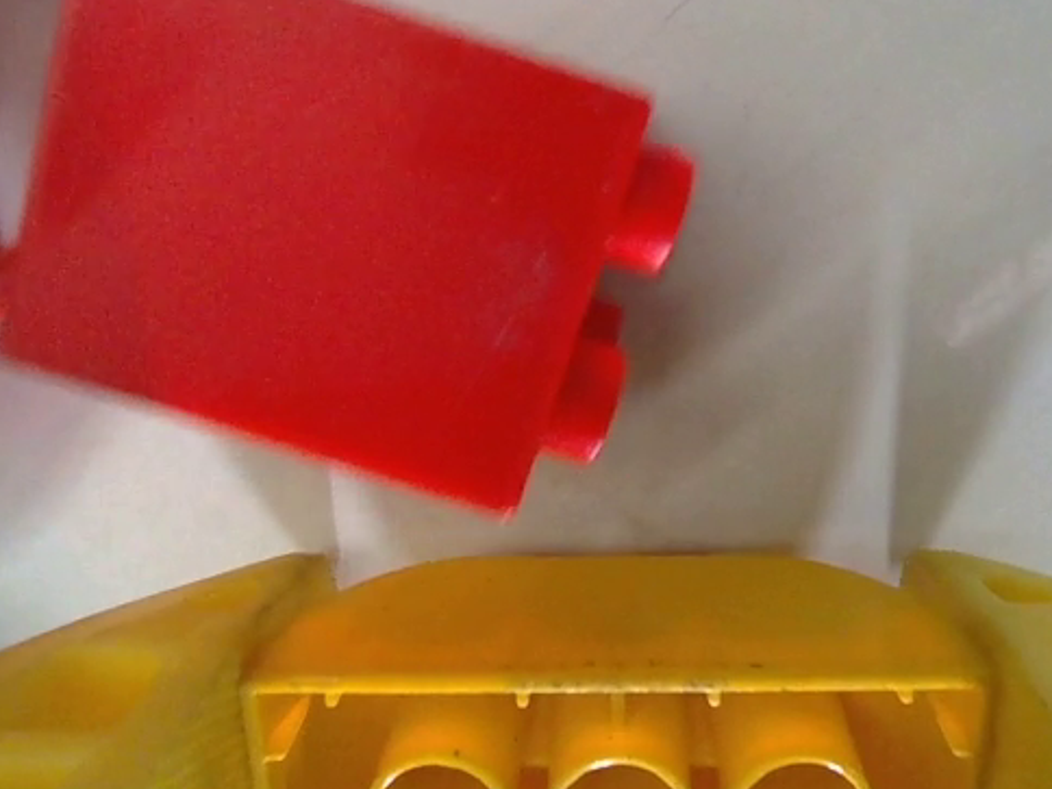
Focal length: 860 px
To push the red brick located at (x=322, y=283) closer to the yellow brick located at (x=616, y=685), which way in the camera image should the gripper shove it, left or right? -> right
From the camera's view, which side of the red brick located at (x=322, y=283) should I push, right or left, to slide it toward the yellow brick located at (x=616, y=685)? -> left
